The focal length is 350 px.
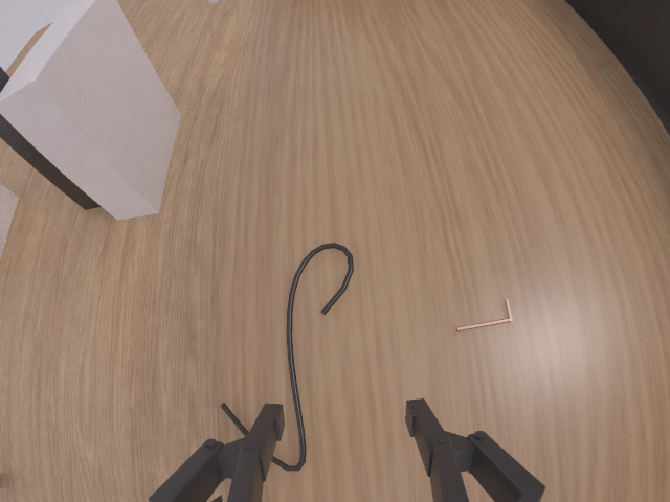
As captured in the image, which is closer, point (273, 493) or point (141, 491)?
point (273, 493)

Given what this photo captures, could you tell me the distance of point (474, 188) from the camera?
361 mm

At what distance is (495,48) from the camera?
1.514ft

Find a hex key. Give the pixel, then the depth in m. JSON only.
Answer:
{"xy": [490, 322], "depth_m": 0.300}

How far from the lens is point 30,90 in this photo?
67.6cm

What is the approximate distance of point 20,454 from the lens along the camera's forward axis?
3.316 feet

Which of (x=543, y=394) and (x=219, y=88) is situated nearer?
(x=543, y=394)

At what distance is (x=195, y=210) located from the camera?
1.43 metres

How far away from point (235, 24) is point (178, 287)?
1.92 m

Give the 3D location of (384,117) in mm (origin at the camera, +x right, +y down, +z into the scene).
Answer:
(62, -168, 410)

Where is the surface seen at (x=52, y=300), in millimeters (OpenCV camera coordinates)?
(-1417, 250, 1320)

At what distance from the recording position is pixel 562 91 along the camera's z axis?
0.42 meters

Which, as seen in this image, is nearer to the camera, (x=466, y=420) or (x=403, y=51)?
(x=466, y=420)

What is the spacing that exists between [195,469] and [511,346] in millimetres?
294

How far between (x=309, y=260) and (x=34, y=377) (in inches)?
70.56

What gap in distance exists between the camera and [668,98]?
15.23 inches

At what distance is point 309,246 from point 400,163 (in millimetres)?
141

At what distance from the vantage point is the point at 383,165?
1.250 feet
